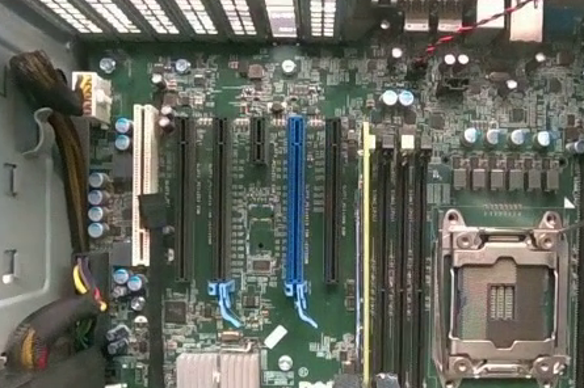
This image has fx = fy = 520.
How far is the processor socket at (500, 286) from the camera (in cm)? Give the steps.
True size ≈ 8.4 cm
Edges: (500, 228), (500, 378)
Apparent size = 378 - 228 = 150 px
Depth = focal length · true size / apparent size = 520 · 8.4 / 150 = 29.1 cm
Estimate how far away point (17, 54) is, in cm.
23.0
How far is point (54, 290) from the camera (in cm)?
26.4
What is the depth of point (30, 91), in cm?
22.7
